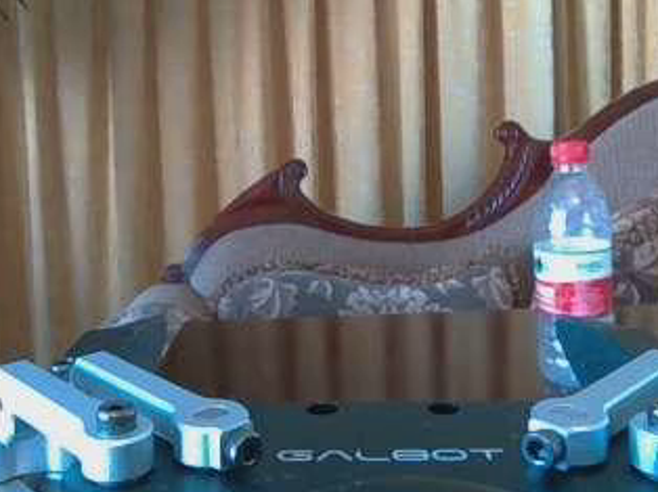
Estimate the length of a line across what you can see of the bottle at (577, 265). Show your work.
Actual size ≈ 6.1 cm
Edges: (535, 265), (610, 265)
Size in the image = 610 − 535 = 75 px
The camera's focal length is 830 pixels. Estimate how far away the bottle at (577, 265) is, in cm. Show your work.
Depth = focal length × actual size / size in the image = 830 × 6.1 / 75 = 67.5 cm
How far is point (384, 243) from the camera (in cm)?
207.4
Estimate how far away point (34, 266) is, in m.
2.611
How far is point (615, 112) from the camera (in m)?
2.112
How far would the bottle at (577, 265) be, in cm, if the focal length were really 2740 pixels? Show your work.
Depth = focal length × actual size / size in the image = 2740 × 6.1 / 75 = 222.9 cm
